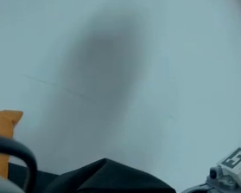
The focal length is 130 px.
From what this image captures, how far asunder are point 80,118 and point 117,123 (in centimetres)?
13.6

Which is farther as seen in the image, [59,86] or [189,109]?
[189,109]

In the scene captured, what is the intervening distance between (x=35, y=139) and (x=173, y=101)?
1.833ft

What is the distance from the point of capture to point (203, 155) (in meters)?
0.698

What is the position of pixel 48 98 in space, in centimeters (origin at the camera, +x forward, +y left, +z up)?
(36.4, 21.7, 0.4)

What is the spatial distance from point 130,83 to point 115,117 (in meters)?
0.133

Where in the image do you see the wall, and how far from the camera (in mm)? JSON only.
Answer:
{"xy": [107, 64], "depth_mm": 454}

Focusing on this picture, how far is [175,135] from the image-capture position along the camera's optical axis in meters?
0.590

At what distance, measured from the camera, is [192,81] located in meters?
0.635

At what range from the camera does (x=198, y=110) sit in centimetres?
65.7

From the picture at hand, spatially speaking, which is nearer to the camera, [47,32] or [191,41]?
[47,32]

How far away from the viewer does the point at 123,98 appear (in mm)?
476

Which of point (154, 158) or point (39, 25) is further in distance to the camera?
point (154, 158)

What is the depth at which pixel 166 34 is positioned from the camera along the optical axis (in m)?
0.569

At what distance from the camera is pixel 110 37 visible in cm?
46.0

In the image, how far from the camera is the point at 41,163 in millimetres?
344

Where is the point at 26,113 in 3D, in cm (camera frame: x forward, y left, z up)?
(33.0, 28.2, -3.7)

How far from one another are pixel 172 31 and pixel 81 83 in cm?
45.9
